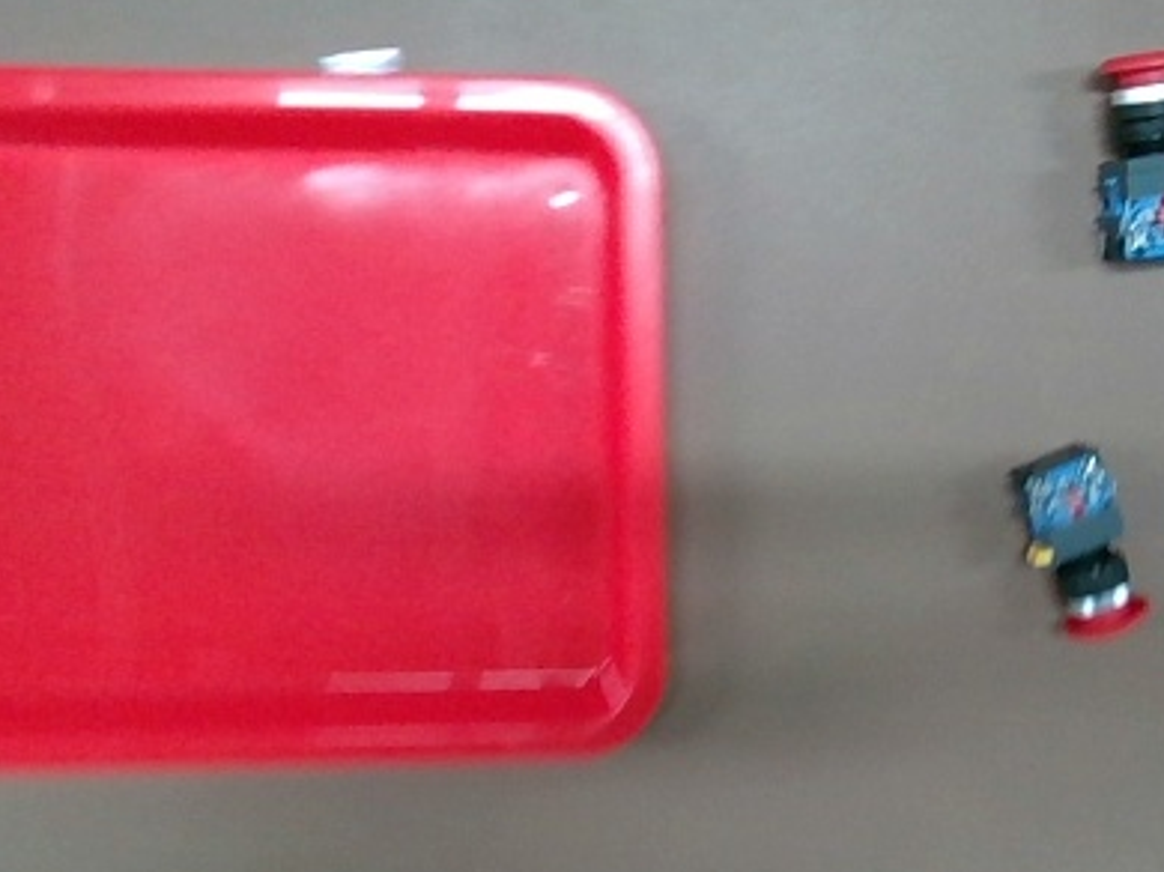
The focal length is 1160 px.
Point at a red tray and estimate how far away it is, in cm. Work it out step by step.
Pixel: (219, 401)
Edge pixels: (222, 76), (222, 760)
Size in pixels = 760 - 76 = 684 px
Actual size: about 25.8 cm
Depth = focal length * actual size / size in pixels = 1160 * 25.8 / 684 = 43.8 cm
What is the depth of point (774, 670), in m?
0.50
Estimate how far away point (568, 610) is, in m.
0.49
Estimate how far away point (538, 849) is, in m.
0.51
